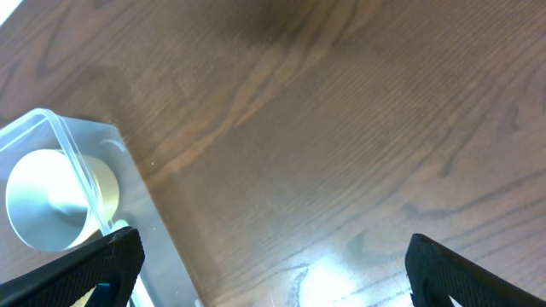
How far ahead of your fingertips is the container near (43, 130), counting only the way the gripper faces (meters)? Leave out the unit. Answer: 0.212
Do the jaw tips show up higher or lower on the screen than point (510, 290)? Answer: higher
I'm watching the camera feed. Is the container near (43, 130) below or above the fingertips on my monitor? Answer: above
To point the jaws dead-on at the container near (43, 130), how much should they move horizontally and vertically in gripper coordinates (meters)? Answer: left by 0.253, down by 0.033
